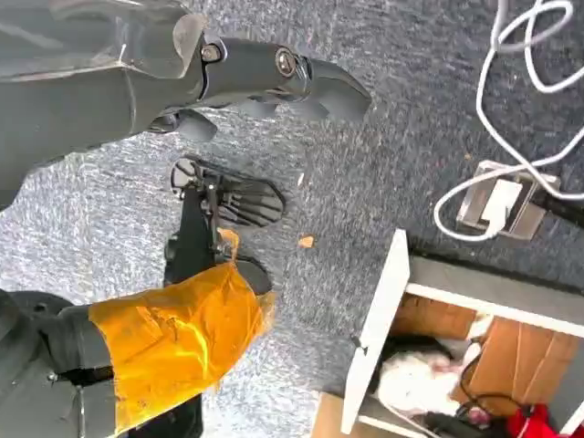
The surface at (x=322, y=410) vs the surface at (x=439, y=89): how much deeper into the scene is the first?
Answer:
Looks like 29.1cm.
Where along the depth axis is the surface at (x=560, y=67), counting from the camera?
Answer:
55.7cm from the camera.
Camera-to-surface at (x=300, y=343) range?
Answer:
I'd estimate 89.4cm.
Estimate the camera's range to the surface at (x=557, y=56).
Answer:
Looks like 55.3cm.
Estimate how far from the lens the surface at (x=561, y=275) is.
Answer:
The surface at (x=561, y=275) sits about 67.7cm away.
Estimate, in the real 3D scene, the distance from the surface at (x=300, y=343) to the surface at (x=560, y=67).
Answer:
Around 69.2cm, point to point.
